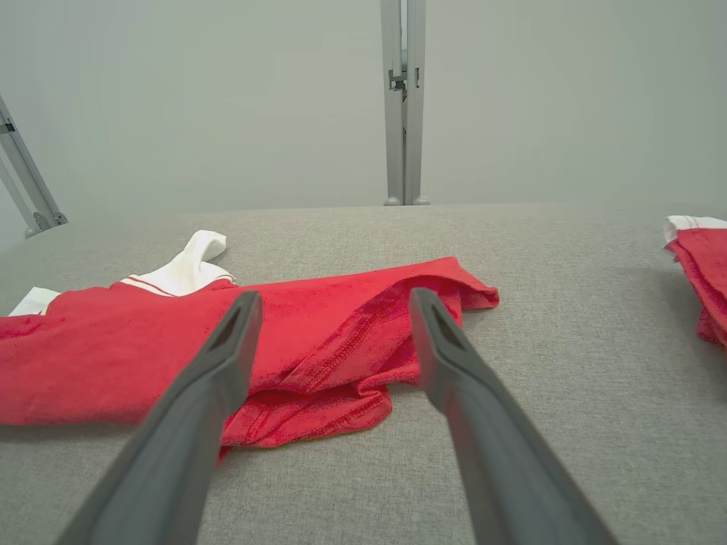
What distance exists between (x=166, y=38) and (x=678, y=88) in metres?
0.979

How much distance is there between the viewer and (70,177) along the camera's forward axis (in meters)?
0.931

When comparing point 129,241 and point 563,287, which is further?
point 129,241

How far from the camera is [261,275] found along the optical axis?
37.1cm

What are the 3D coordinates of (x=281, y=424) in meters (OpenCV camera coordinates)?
(-0.051, 0.095, 0.230)

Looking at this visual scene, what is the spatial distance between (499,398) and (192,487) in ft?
0.193

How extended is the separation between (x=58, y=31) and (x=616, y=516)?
1.167 meters

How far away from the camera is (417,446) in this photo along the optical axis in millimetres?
225

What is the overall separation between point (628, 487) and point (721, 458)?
5.8 cm

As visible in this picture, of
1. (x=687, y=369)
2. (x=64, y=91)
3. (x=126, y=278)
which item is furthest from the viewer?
(x=64, y=91)

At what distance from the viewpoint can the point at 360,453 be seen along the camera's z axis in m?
0.223

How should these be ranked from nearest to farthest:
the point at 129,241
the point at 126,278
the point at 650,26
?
the point at 126,278, the point at 129,241, the point at 650,26

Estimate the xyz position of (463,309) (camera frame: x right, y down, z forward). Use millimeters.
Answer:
(81, 30, 316)

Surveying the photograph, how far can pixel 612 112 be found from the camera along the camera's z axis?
72.4 centimetres

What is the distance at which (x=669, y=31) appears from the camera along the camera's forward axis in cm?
64.4

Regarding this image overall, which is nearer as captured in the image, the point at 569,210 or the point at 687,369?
the point at 687,369

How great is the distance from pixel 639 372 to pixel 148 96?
0.979m

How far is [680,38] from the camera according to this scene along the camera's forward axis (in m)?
0.649

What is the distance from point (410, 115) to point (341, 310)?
62.0 centimetres

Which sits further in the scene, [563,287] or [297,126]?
[297,126]

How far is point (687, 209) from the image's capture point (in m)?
0.488

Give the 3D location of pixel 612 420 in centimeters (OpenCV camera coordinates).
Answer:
(14.6, 8.7, 23.3)

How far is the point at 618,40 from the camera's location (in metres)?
0.661
